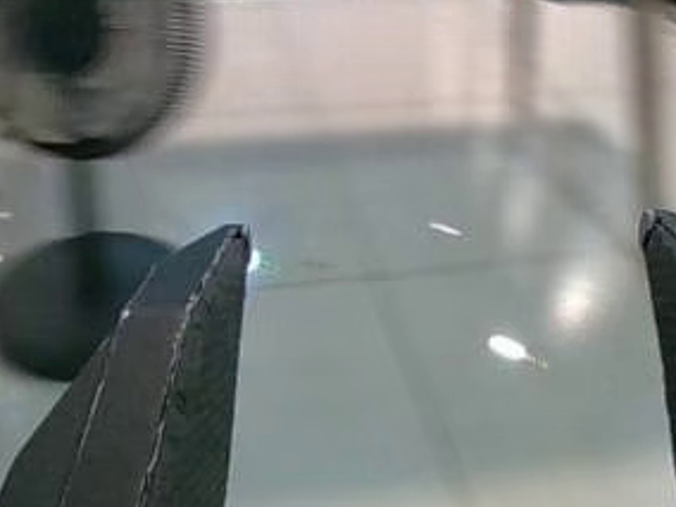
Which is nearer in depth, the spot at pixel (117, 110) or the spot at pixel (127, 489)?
The spot at pixel (127, 489) is closer.
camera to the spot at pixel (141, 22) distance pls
Roughly 46.2 in.
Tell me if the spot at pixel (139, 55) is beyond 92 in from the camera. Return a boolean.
false
